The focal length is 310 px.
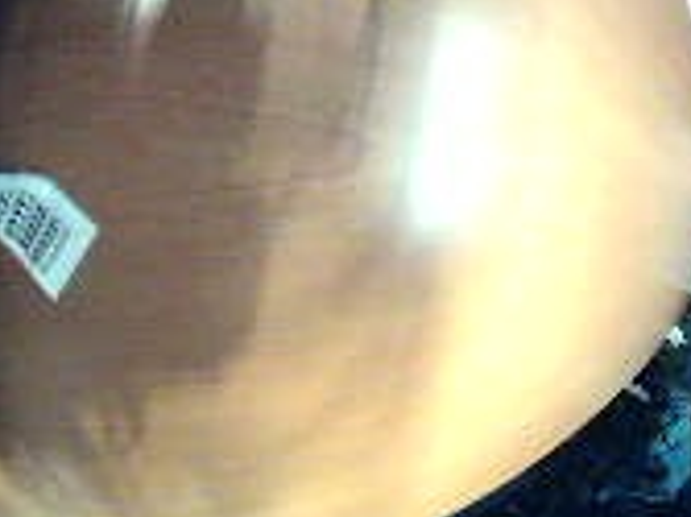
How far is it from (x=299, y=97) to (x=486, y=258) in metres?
0.104

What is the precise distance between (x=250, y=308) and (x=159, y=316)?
0.030 m

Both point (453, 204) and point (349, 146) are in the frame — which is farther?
point (453, 204)

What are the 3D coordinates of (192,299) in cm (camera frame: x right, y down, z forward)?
(-4.8, 1.3, 9.2)

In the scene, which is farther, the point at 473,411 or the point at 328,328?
the point at 473,411

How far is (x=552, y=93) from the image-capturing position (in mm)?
115

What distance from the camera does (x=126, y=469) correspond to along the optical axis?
0.105m

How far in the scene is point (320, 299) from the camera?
0.109m

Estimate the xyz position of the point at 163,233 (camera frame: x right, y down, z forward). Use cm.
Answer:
(-5.2, -0.7, 8.2)

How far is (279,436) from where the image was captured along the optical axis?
128mm

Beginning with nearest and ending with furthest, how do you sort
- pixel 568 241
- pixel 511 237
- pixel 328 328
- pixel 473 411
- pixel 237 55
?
pixel 237 55 < pixel 328 328 < pixel 511 237 < pixel 568 241 < pixel 473 411

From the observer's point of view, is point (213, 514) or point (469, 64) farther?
point (213, 514)

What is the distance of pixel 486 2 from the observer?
8.8 cm

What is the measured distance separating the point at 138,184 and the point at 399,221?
0.275 feet

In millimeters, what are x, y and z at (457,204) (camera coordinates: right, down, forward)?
(44, -21, 116)

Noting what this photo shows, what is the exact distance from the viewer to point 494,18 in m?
0.092

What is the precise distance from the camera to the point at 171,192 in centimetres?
7.9

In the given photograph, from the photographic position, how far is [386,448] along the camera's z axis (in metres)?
0.163

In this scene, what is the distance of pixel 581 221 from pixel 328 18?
0.578 ft

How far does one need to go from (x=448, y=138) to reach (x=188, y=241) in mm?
94

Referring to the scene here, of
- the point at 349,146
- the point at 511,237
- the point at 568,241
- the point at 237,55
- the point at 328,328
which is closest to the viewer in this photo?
the point at 237,55

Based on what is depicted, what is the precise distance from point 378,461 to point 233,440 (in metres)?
0.092

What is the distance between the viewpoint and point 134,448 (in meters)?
0.103
